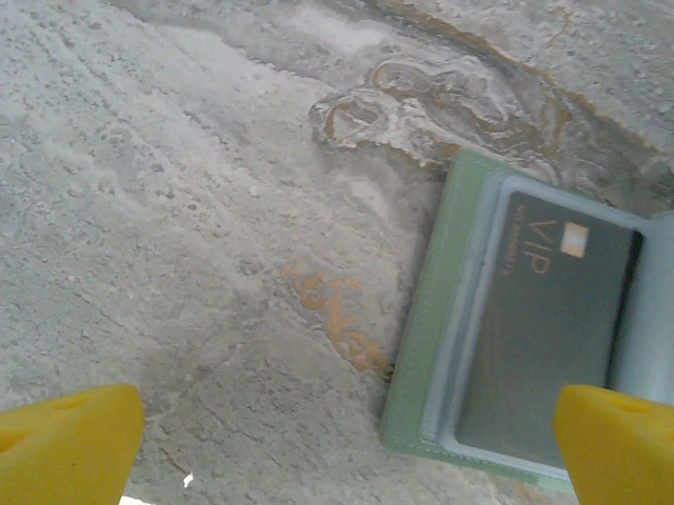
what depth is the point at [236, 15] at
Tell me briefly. Roughly 14.9 centimeters.
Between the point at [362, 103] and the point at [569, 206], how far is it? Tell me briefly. They're about 8.2 centimeters apart.
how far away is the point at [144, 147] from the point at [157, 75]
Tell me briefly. My estimate is 2.7 centimeters.
